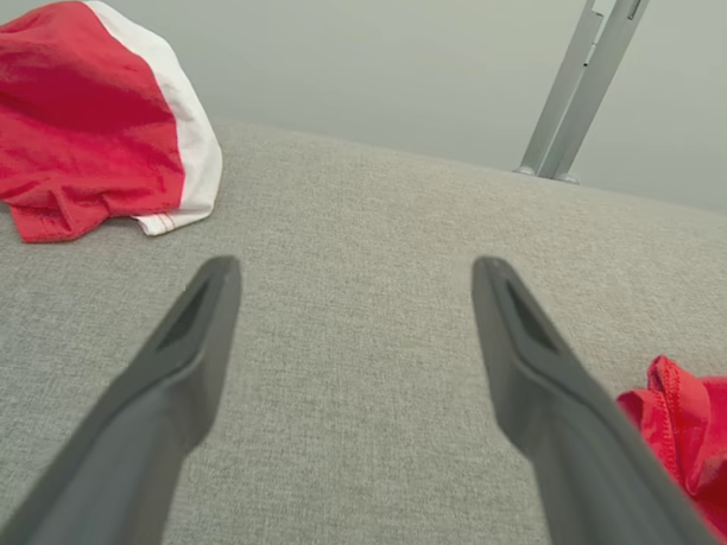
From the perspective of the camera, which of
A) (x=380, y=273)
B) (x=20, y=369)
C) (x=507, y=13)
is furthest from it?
(x=507, y=13)

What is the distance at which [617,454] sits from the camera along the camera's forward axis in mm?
69

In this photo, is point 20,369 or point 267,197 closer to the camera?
point 20,369

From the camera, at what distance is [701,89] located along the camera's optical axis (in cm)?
79.6

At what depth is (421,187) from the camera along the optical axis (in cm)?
43.8

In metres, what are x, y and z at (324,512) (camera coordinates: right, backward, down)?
(-0.015, -0.222, 0.090)

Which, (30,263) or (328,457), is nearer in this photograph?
(328,457)

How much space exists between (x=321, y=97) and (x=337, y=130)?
0.170ft

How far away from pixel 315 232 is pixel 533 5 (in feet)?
1.777

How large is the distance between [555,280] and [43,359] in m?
0.287

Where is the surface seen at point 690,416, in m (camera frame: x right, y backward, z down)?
(0.144, -0.263, 0.063)

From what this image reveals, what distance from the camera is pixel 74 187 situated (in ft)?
0.982

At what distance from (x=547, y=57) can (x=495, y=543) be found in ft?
2.258

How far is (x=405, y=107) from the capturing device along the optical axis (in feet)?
2.603

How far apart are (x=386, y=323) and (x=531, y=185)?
0.260 meters

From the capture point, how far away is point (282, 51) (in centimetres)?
74.0

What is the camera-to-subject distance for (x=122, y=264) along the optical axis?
296 millimetres

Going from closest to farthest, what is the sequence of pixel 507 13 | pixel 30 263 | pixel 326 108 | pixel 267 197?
pixel 30 263 < pixel 267 197 < pixel 507 13 < pixel 326 108

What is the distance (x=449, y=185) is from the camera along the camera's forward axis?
1.497 ft

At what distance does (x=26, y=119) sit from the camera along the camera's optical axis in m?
0.316

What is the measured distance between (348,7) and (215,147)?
45.9 centimetres

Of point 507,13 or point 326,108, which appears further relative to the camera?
point 326,108

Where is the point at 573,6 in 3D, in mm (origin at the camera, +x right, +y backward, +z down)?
(265, -725, -337)
